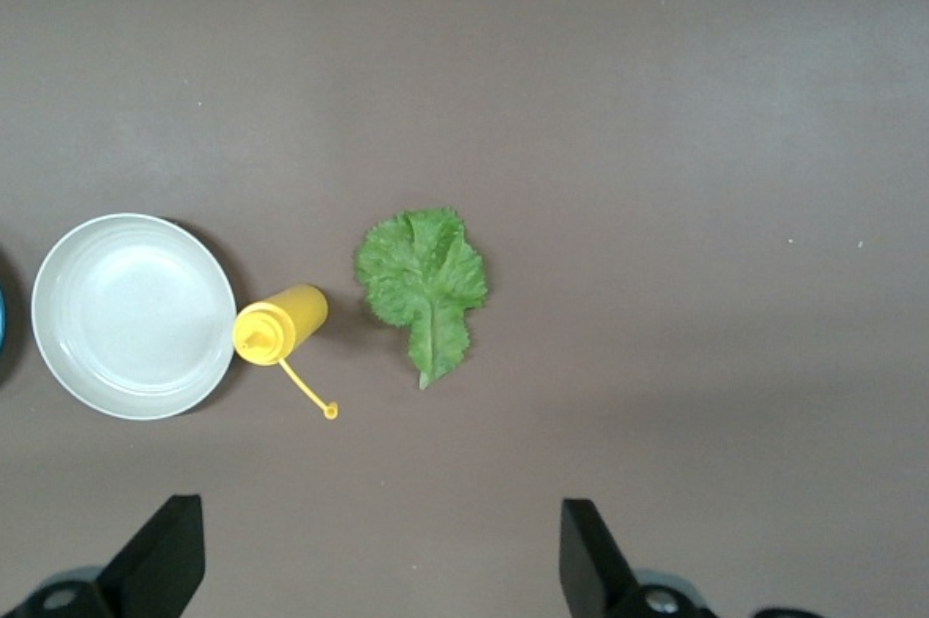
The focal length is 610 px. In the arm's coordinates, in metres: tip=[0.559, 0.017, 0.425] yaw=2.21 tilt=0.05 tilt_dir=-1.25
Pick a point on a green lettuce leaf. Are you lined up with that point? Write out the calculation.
Green lettuce leaf: at (418, 271)
Going straight down, the gripper lands at: (431, 310)
Gap right in the picture ≈ -0.011 m
Gap up in the picture ≈ 0.036 m
Picture right, in the arm's axes = (cos(yaw), sin(yaw)) = (cos(2.21), sin(2.21)) = (-0.597, 0.803)
Picture up, in the arm's axes = (-sin(yaw), cos(yaw)) = (-0.803, -0.597)
Move = gap right × picture right + gap up × picture up = -0.011 × (-0.597, 0.803) + 0.036 × (-0.803, -0.597) = (-0.022, -0.030) m
Goal = tip + move = (0.559, 0.017) + (-0.022, -0.030) = (0.537, -0.013) m
Distance to move = √((-0.022)² + (-0.030)²) = 0.037 m
Lined up (within 0.02 m)? 0.037 ≥ 0.02, so no
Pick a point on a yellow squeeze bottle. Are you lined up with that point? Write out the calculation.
Yellow squeeze bottle: at (272, 328)
Going straight down, the gripper lands at: (431, 310)
Gap right in the picture ≈ -0.112 m
Gap up in the picture ≈ 0.006 m (measured in the arm's xy plane; from this camera angle, the point appears below the landing spot)
Picture right, in the arm's axes = (cos(yaw), sin(yaw)) = (cos(2.21), sin(2.21)) = (-0.597, 0.803)
Picture up, in the arm's axes = (-sin(yaw), cos(yaw)) = (-0.803, -0.597)
Move = gap right × picture right + gap up × picture up = -0.112 × (-0.597, 0.803) + 0.006 × (-0.803, -0.597) = (0.062, -0.094) m
Goal = tip + move = (0.559, 0.017) + (0.062, -0.094) = (0.621, -0.077) m
Distance to move = √(0.062² + (-0.094)²) = 0.113 m
Lined up (within 0.02 m)? 0.113 ≥ 0.02, so no
